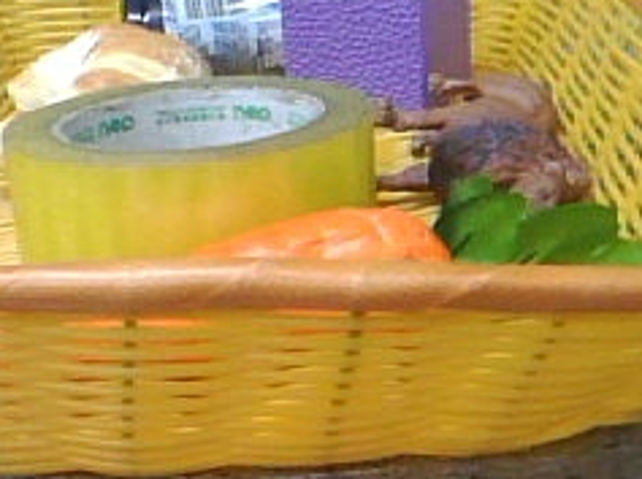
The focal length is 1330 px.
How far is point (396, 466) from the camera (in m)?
0.316
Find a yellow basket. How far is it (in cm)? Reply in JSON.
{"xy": [196, 369], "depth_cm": 27.9}
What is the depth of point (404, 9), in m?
0.505
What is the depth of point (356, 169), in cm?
37.0
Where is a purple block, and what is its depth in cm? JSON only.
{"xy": [377, 14], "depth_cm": 51.2}
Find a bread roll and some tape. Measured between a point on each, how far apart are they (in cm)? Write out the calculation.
Bread roll: pixel (104, 63), depth ~ 48.1 cm
Tape: pixel (185, 161), depth ~ 34.7 cm
Offset across the image ~ 5.8 cm
Depth offset = 48.1 - 34.7 = 13.4 cm
Total distance = sqrt(offset across the image**2 + depth offset**2) = sqrt(5.8**2 + 13.4**2) = 14.6 cm
